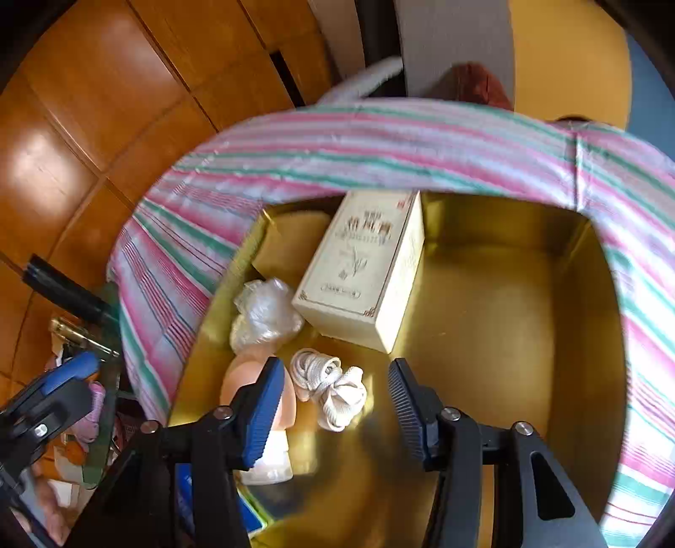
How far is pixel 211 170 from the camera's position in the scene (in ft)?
1.389

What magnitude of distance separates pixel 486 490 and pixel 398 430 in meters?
0.073

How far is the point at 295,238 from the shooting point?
0.617 feet

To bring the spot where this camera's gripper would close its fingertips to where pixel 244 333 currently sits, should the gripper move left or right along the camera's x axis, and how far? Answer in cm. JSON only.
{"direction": "left", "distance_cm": 6.7}

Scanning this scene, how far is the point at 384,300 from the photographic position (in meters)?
0.132

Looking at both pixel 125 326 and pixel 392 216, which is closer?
pixel 392 216

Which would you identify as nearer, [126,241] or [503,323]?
[503,323]

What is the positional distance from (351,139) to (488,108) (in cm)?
20.8

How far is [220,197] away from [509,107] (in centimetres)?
74.9

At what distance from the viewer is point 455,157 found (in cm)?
22.7

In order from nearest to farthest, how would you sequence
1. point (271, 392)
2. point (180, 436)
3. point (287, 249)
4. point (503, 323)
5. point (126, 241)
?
1. point (180, 436)
2. point (271, 392)
3. point (503, 323)
4. point (287, 249)
5. point (126, 241)

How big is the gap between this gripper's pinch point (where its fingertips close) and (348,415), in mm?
41

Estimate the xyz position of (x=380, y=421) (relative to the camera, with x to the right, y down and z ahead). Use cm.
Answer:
(2.8, 8.0, 14.7)

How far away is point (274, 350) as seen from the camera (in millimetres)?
180

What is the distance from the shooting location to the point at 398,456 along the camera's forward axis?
132 millimetres

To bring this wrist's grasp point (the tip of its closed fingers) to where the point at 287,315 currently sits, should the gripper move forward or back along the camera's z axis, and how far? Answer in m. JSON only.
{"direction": "forward", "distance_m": 0.047}

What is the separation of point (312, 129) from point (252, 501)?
46.8 centimetres

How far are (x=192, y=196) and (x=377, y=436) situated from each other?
47.2cm

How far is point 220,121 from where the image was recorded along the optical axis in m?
0.761

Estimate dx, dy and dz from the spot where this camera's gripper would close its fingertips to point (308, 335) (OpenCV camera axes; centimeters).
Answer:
(-2.1, -0.6, 6.0)

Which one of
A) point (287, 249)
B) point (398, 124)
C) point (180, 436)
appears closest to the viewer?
point (180, 436)

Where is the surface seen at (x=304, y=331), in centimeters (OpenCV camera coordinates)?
(-2.3, 2.8, 19.2)

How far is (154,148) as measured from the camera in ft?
1.963

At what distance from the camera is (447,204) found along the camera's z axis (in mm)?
157

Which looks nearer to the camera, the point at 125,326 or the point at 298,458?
the point at 298,458

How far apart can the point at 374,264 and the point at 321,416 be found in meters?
0.095

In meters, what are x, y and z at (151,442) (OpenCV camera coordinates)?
(-0.059, 0.048, 0.057)
